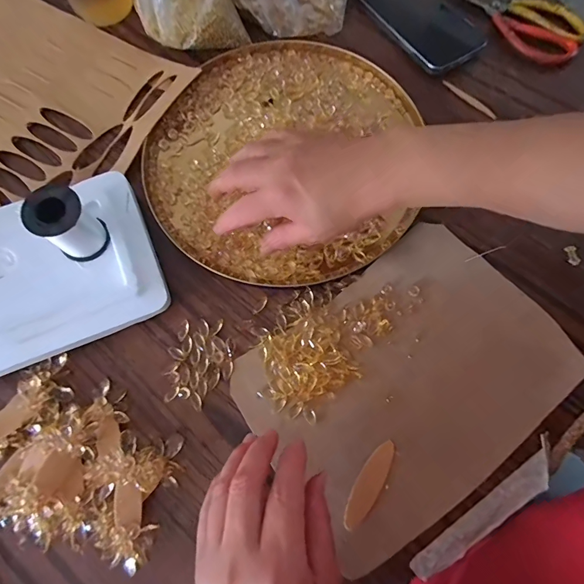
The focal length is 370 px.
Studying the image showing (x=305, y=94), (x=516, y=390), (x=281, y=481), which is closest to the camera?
(x=281, y=481)

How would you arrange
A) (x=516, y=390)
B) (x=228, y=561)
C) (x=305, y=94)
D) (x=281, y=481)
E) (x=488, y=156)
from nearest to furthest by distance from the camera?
(x=228, y=561) < (x=281, y=481) < (x=488, y=156) < (x=516, y=390) < (x=305, y=94)

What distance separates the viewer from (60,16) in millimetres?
435

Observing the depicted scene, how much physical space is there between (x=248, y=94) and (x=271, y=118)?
1.73 inches

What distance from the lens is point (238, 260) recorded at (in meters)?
0.347

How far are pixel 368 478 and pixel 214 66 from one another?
43.7 cm

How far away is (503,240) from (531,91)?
190mm

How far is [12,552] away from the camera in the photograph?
0.939 feet

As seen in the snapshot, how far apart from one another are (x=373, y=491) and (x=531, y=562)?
11.0cm

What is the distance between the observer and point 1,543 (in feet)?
0.948

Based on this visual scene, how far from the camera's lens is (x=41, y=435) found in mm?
291

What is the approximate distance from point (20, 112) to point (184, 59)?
0.608ft

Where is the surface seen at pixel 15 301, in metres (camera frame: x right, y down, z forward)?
(-0.239, 0.008, 0.322)

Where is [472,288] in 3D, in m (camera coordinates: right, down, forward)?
(0.166, -0.003, 0.342)

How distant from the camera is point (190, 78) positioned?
0.399 meters

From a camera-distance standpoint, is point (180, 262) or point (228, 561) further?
point (180, 262)

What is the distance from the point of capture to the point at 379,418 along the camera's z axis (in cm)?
30.8

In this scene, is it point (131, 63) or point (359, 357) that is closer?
point (359, 357)

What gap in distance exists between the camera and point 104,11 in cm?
43.3

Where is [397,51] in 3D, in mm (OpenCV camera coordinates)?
(117, -266, 413)

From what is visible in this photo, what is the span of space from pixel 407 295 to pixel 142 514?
0.919 ft

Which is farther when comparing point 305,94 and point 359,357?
point 305,94

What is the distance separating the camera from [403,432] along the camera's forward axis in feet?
0.994
